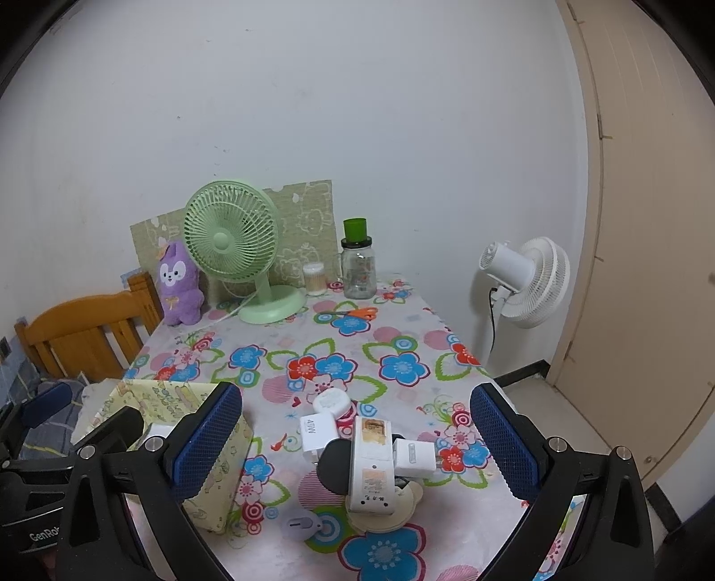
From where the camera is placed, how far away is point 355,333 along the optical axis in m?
0.539

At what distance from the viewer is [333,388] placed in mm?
382

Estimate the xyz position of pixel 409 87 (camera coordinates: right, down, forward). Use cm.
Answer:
(14.9, -59.8, 56.9)

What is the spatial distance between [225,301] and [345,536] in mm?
683

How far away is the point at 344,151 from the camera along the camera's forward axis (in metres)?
0.632

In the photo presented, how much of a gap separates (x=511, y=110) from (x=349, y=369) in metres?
0.929

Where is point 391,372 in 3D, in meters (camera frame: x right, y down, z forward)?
(0.058, 0.106, 0.432)

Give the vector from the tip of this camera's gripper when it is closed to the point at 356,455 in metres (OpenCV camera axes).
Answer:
(0.000, 0.121, 0.131)

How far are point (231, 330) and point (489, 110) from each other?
38.18 inches

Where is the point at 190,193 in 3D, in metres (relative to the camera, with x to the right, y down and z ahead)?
(-0.438, -0.299, 0.591)

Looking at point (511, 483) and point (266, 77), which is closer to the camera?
point (511, 483)

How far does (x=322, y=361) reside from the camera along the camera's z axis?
0.470m

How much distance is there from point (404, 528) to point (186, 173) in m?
0.837

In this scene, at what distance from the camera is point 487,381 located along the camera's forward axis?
38.5 cm

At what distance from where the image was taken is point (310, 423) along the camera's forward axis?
321mm

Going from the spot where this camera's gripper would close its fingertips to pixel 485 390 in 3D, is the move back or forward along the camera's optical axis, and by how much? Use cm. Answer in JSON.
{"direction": "back", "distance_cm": 2.9}

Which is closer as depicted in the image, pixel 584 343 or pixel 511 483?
pixel 511 483

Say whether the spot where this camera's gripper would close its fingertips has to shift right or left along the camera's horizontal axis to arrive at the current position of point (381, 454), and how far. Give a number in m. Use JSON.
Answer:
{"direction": "right", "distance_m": 0.027}

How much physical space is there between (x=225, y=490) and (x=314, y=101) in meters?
0.792

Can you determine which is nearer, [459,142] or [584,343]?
[459,142]

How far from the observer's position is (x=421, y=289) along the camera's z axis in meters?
0.859

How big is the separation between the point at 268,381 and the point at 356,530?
283 mm

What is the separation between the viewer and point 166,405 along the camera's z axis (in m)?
0.298

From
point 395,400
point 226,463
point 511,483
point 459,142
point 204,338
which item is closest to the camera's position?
point 511,483

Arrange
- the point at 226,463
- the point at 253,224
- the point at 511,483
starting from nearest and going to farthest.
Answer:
the point at 511,483 → the point at 226,463 → the point at 253,224

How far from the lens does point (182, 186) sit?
0.576m

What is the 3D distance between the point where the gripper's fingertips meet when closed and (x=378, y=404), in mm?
266
